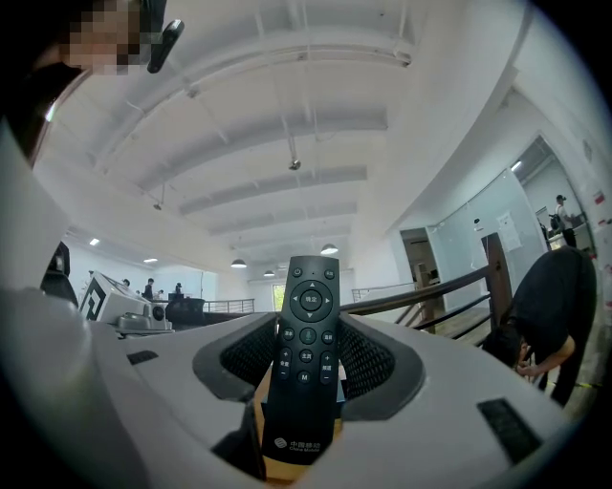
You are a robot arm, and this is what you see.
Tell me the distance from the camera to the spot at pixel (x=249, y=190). Around 342 cm.
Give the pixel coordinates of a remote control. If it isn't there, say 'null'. (x=306, y=335)
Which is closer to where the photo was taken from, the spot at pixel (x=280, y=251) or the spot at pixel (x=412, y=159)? I'd say the spot at pixel (x=412, y=159).
